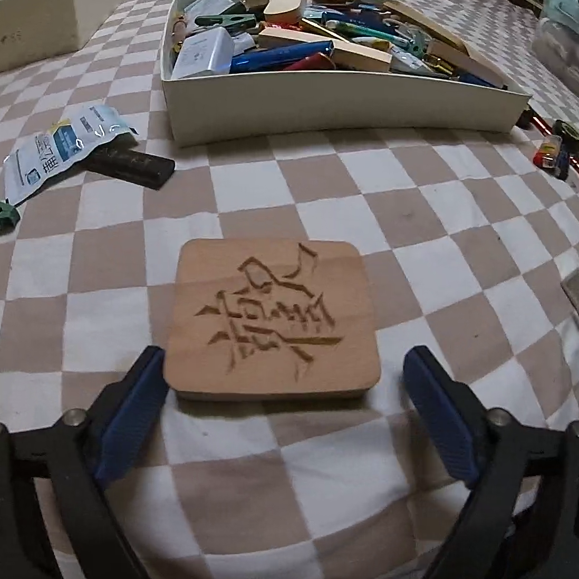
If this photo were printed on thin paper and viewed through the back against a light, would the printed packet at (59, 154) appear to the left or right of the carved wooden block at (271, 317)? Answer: right
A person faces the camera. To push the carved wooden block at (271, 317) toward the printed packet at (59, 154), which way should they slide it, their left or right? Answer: right
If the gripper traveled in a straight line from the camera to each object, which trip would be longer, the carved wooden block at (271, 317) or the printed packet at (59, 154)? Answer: the printed packet
